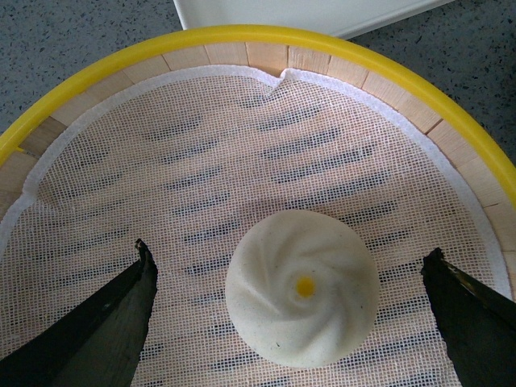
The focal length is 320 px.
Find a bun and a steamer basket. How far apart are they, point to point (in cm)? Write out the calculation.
Bun: pixel (300, 301), depth ≈ 10.3 cm
Steamer basket: pixel (243, 36), depth ≈ 12.5 cm
Offset across the image ≈ 9.8 cm
Depth offset = 12.5 - 10.3 = 2.2 cm
Straight-line distance = √(offset across the image² + depth offset²) = √(9.8² + 2.2²) = 10.0 cm
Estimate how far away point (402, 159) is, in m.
0.139
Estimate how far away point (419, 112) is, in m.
0.122
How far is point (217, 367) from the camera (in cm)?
13.2
